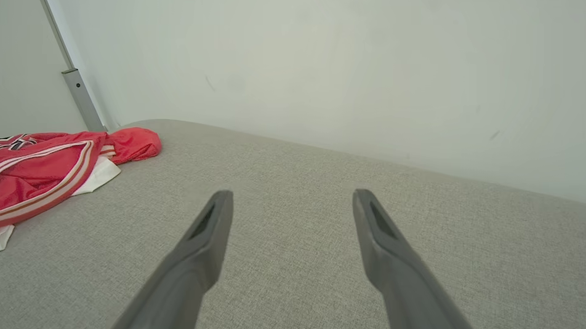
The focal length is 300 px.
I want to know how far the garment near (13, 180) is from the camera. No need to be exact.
35 cm
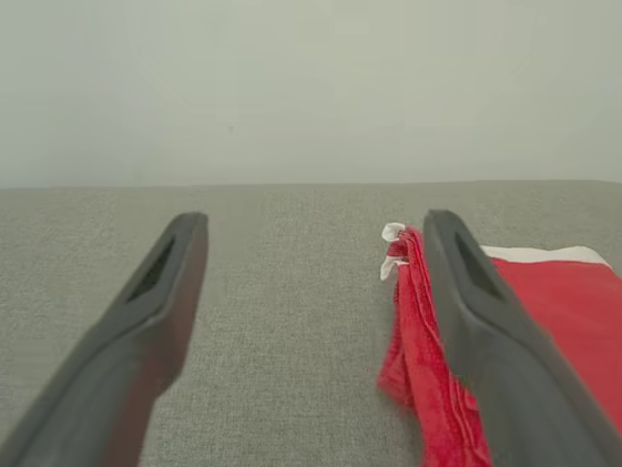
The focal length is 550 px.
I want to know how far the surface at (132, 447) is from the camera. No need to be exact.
8 cm
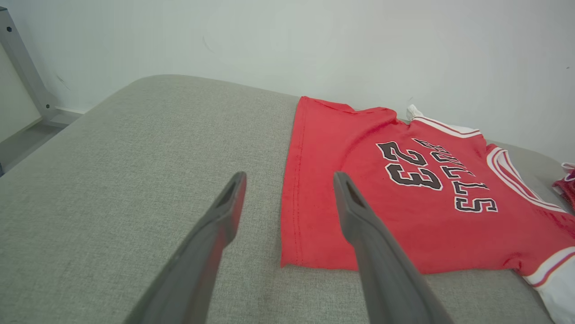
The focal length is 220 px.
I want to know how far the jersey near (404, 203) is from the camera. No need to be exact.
25 cm
